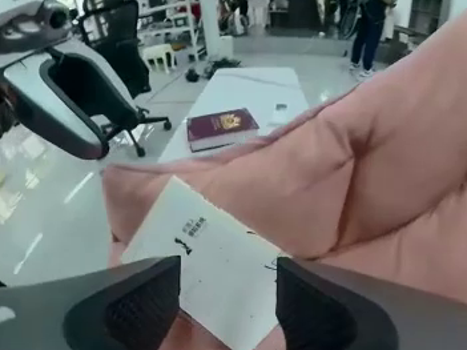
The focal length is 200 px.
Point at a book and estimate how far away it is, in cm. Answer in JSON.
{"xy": [214, 131], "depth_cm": 61.4}
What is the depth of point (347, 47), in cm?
299.0
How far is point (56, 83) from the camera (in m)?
0.147
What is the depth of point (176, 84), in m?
2.401
